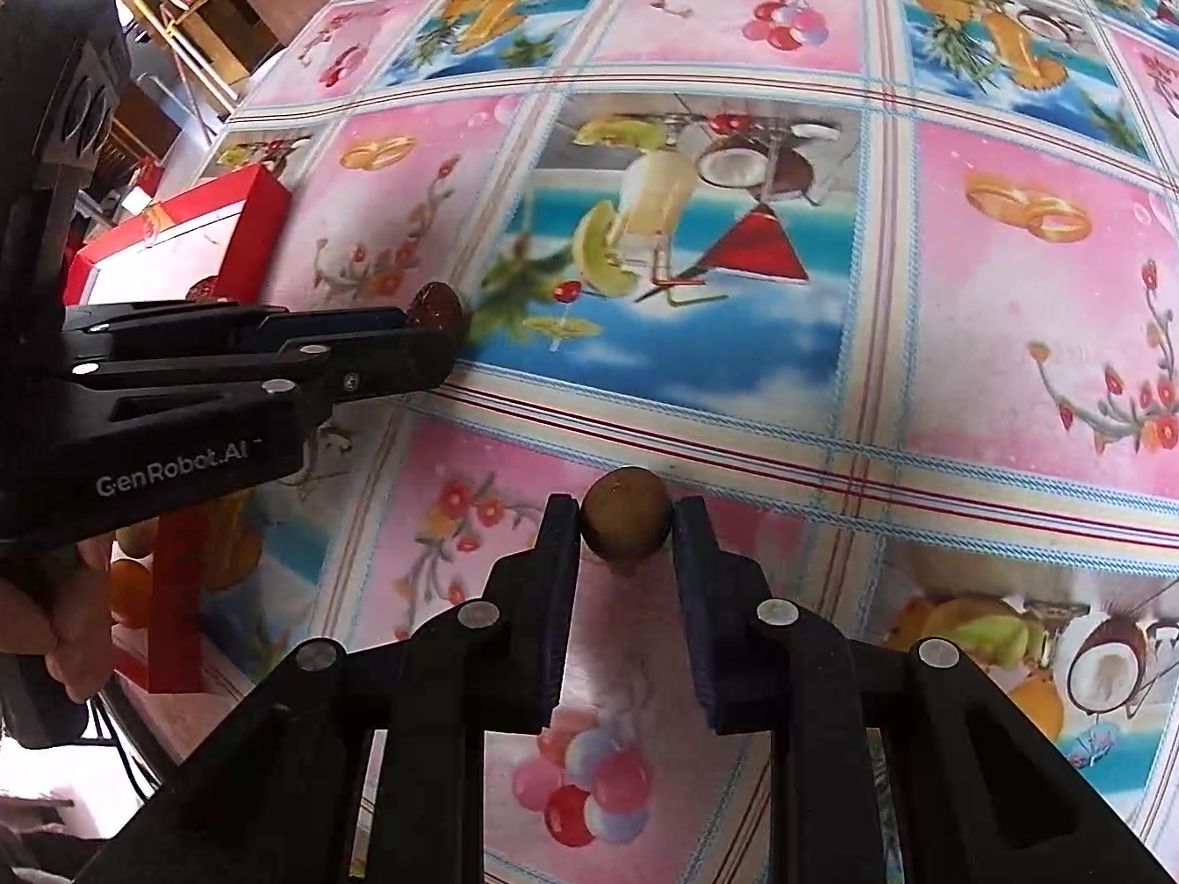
Prompt: Let's figure out how wide the round brown fruit at x=629, y=503 is. (Unit: centimeters) Tell me briefly.
Response: Roughly 2 centimeters.

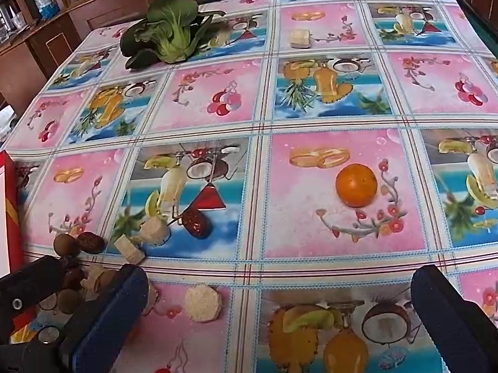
Prompt: Let's figure out how wide the orange at x=356, y=184 is. (Unit: centimeters) Tell me briefly.
Response: Roughly 4 centimeters.

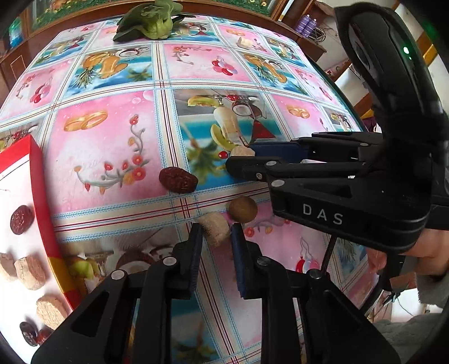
Prompt: Let's figure out how wide the dark wrinkled dried date at x=176, y=180 is. (Unit: centimeters) Tell me briefly.
Response: Roughly 2 centimeters.

